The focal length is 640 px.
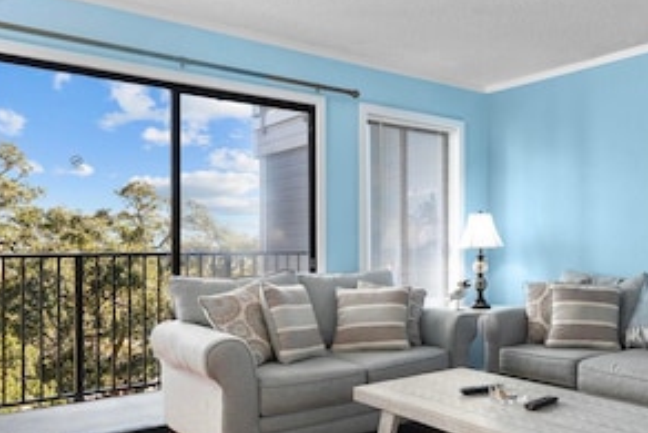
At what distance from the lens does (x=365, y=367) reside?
10.4 feet

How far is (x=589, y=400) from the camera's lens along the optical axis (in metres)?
2.19

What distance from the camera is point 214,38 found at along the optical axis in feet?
13.2

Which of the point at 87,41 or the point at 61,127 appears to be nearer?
the point at 87,41

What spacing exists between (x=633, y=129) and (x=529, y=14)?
3.64 ft

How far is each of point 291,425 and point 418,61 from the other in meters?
2.64

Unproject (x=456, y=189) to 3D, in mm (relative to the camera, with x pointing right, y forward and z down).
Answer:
(1060, 4973, -212)

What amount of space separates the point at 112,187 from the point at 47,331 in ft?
3.49

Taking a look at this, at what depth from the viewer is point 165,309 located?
4775 mm

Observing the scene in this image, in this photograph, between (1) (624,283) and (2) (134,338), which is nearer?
(1) (624,283)

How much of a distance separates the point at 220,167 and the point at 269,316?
6.93 ft

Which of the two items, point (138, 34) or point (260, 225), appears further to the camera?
point (260, 225)

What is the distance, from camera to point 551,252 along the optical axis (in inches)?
175

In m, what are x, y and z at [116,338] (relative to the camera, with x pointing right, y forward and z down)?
(-1.41, 4.97, 0.88)

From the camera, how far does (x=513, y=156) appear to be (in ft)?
15.8

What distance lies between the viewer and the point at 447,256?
503 centimetres

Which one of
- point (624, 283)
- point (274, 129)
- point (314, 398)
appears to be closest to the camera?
point (314, 398)

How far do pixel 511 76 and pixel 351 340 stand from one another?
2505 millimetres

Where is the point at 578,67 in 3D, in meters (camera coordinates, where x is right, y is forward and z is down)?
(1.79, 4.27, -1.06)

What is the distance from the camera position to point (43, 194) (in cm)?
483

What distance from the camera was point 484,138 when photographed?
5076 mm

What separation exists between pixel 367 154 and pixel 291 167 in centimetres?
64

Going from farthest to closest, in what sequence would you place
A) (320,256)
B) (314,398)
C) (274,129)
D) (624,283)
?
(274,129) > (320,256) > (624,283) > (314,398)
